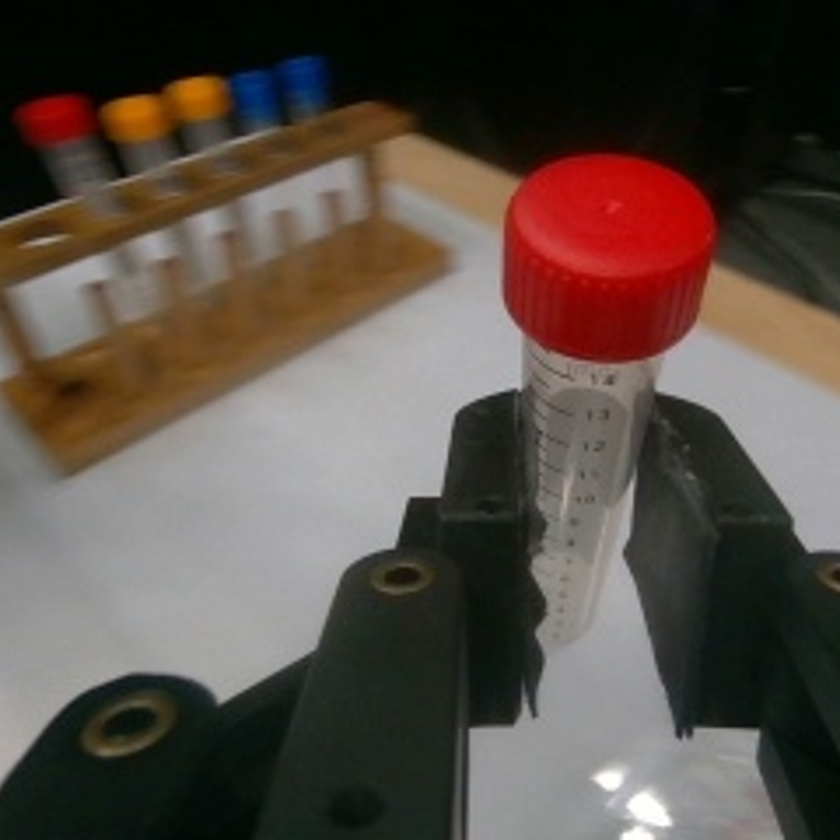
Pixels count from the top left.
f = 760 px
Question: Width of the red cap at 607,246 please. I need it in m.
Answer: The real-world width of the red cap at 607,246 is close to 0.016 m.

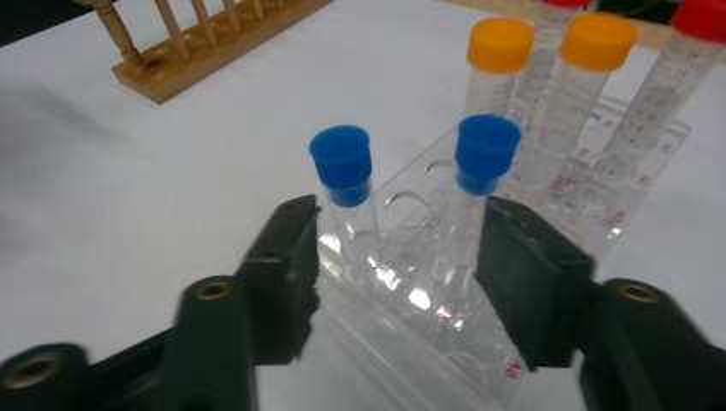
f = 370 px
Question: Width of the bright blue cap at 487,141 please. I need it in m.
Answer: The real-world width of the bright blue cap at 487,141 is close to 0.014 m.

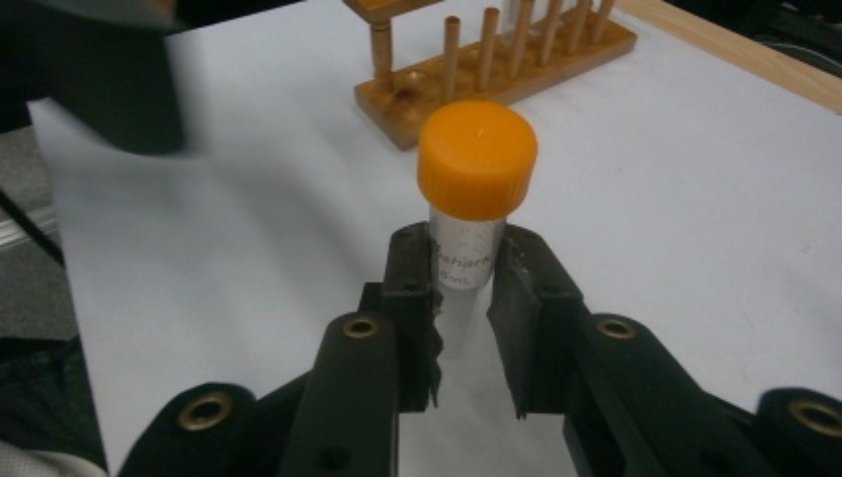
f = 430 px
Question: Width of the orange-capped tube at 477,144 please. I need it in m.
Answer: The real-world width of the orange-capped tube at 477,144 is close to 0.015 m.

